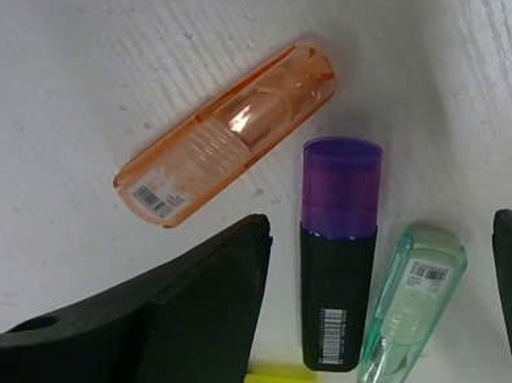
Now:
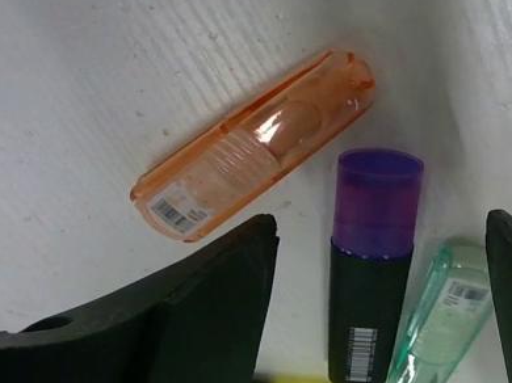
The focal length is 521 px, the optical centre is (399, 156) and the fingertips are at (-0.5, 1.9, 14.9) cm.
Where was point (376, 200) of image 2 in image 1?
[340, 183]
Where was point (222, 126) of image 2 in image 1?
[197, 116]
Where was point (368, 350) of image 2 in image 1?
[338, 332]
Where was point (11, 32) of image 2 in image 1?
[6, 32]
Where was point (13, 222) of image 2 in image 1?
[4, 213]
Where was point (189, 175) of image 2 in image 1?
[167, 162]
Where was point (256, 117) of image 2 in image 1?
[228, 108]
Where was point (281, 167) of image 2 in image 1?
[252, 154]
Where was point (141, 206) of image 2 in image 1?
[123, 193]
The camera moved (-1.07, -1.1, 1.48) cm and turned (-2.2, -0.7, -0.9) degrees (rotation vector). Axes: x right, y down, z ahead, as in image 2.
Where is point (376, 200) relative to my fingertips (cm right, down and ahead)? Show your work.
Same point in image 1: (340, 183)
Lens distortion: small
With the camera's turn undone = (340, 183) rotated by (2.2, 0.7, 0.9) degrees = (346, 162)
Disparity in y = 162 - 200 = -38 px
Pixels from centre = 162 - 156 = 6 px
Depth = (focal length * move down - pixels from centre * move ahead) / disparity = (521 * (-1.1) - 6 * 1.48) / (-38) = (-573.1 - 8.88) / (-38) = -581.98 / (-38) = 15.3 cm
Right of the camera = (x - centre x) * depth / focal length = (376 - 399) * 15.3 / 521 = -0.7 cm
Down from the camera = (y - centre y) * depth / focal length = (200 - 156) * 15.3 / 521 = 1.3 cm
From the fingertips = (right, down, depth) - fingertips = (-0.7, 1.3, 15.3) - (-0.5, 1.9, 14.9) = (-0.2, -0.6, 0.4) cm
Between the fingers? maybe
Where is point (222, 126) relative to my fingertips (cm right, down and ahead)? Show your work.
Same point in image 1: (197, 116)
Lens distortion: small
With the camera's turn undone = (197, 116) rotated by (2.2, 0.7, 0.9) degrees = (204, 93)
Disparity in y = 93 - 126 = -33 px
Pixels from centre = 93 - 156 = -63 px
Depth = (focal length * move down - pixels from centre * move ahead) / disparity = (521 * (-1.1) - (-63) * 1.48) / (-33) = (-573.1 - (-93.24)) / (-33) = -479.86 / (-33) = 14.5 cm
Right of the camera = (x - centre x) * depth / focal length = (222 - 399) * 14.5 / 521 = -4.9 cm
Down from the camera = (y - centre y) * depth / focal length = (126 - 156) * 14.5 / 521 = -0.8 cm
From the fingertips = (right, down, depth) - fingertips = (-4.9, -0.8, 14.5) - (-0.5, 1.9, 14.9) = (-4.4, -2.7, -0.4) cm
Between the fingers? no
